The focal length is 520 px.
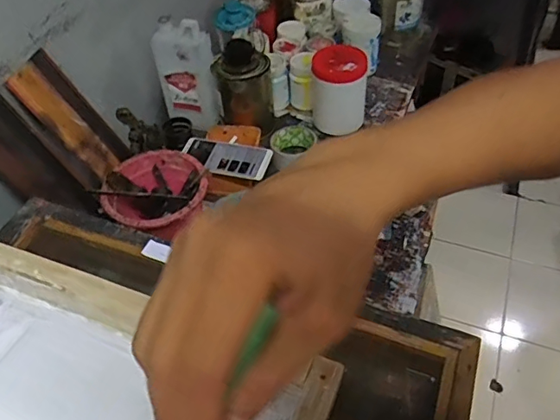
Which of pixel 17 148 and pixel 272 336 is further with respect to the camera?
pixel 17 148

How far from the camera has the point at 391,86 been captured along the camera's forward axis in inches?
43.93

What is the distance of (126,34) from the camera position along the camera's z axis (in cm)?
97.4

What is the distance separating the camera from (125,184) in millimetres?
768

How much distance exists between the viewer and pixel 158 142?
86.6cm

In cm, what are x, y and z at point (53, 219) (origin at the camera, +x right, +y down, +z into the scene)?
(-30.1, 1.2, 68.6)

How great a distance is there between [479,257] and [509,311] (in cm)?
20.1

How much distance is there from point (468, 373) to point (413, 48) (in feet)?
3.04

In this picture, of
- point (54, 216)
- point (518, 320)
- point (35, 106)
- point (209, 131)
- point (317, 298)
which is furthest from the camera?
point (518, 320)

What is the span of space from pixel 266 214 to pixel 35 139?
2.259 feet

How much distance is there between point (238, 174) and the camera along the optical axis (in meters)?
0.88

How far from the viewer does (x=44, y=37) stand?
80.0cm

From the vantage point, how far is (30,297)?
0.60m

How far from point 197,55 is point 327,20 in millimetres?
355

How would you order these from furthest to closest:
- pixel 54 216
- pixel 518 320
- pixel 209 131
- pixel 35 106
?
pixel 518 320, pixel 209 131, pixel 35 106, pixel 54 216

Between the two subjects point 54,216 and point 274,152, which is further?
point 274,152

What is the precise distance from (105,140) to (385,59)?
67.5cm

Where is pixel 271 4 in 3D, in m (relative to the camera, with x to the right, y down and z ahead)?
(-0.018, -0.449, 1.130)

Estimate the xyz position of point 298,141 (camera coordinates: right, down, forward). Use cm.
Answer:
(3.6, -13.3, 99.9)

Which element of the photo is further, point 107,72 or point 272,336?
point 107,72

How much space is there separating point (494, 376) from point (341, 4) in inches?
43.78

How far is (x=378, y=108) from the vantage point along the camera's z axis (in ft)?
3.51

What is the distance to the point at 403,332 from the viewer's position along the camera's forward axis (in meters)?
0.56
